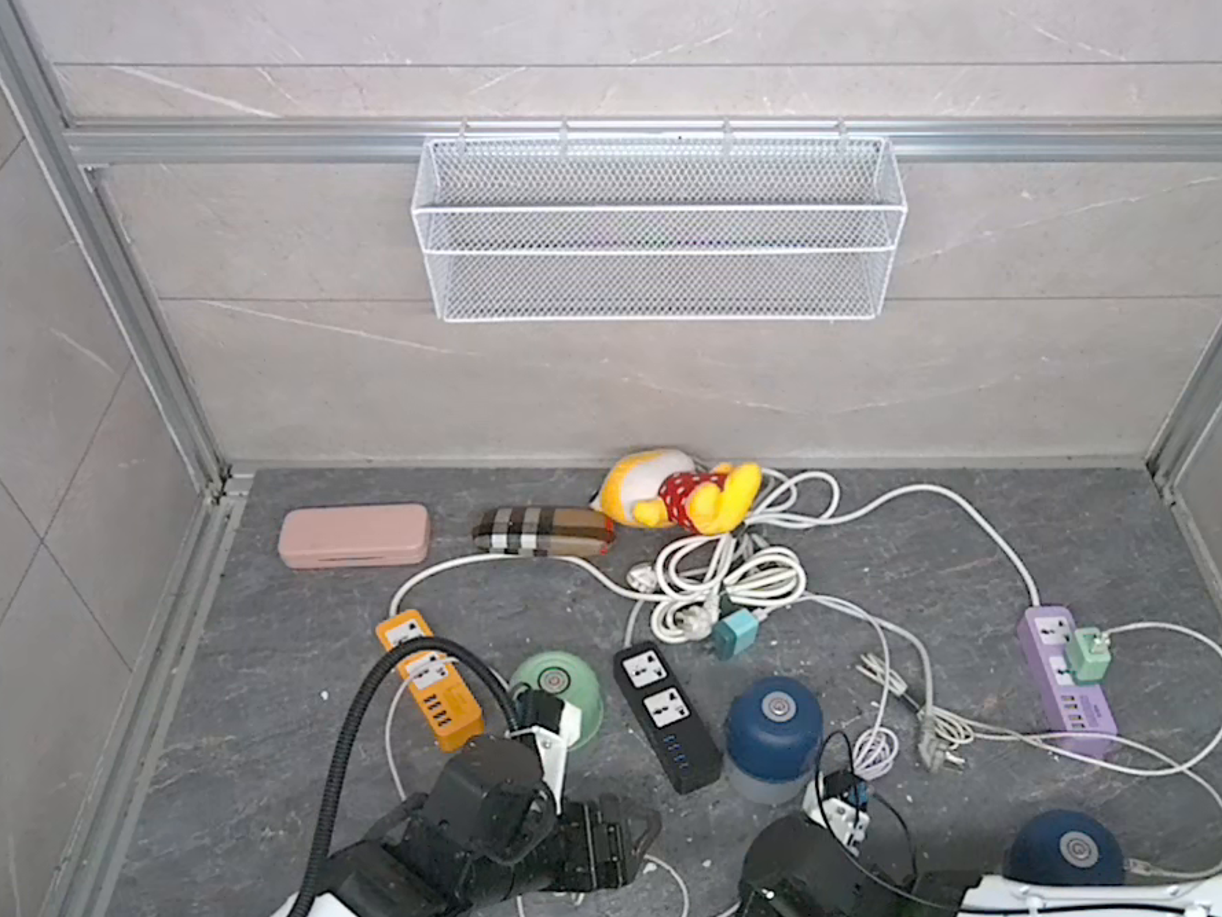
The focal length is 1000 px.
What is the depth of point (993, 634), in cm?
108.0
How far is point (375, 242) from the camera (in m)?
1.030
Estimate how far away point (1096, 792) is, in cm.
96.4
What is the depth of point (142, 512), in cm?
113.2
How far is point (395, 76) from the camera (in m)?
0.901
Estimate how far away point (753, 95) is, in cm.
91.9
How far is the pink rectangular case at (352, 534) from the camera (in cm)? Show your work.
Opposite edges: (277, 537), (428, 532)
Actual size ≈ 17.2 cm
Size in the image = √((428 − 277)² + (537 − 532)²) = 151 px
Distance from the camera = focal length × actual size ÷ size in the image = 1000 × 17.2 ÷ 151 = 113.9 cm
